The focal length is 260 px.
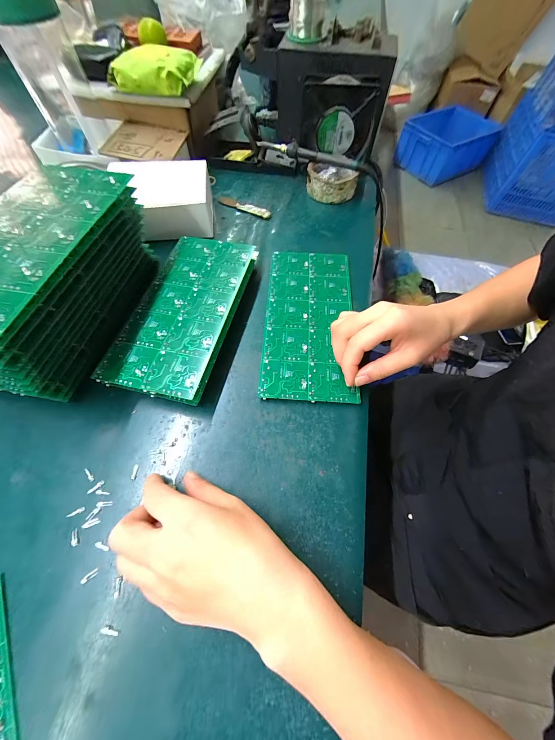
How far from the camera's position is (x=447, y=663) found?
762mm

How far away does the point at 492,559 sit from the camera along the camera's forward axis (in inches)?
11.49

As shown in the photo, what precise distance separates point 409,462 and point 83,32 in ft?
3.450

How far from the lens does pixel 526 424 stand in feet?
0.784

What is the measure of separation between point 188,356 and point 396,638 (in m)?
1.049

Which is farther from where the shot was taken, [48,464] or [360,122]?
[360,122]

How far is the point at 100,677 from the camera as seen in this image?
17.9 centimetres

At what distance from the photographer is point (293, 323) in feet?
1.029

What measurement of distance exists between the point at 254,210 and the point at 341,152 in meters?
0.194

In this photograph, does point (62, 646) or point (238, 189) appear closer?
point (62, 646)

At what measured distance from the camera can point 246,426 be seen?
0.262 metres

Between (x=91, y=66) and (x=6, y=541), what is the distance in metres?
0.684

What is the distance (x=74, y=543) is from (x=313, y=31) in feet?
2.409

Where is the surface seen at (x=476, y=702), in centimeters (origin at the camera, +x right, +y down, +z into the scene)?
(53.1, 88.8, 69.5)

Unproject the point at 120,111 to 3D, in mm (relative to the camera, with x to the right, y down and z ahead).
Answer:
(-276, -454, 457)

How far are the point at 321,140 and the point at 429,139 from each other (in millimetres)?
2330

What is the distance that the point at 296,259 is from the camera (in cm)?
36.7

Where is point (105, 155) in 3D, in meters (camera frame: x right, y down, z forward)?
(-0.279, -0.348, 0.422)

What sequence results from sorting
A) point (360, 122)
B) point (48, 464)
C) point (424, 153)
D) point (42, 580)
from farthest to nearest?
point (424, 153) → point (360, 122) → point (48, 464) → point (42, 580)

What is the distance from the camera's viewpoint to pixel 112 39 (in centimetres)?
45.3

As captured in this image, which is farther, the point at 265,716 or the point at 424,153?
the point at 424,153

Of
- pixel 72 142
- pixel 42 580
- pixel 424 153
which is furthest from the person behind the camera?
pixel 424 153

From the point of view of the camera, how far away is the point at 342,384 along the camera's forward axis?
27.6cm
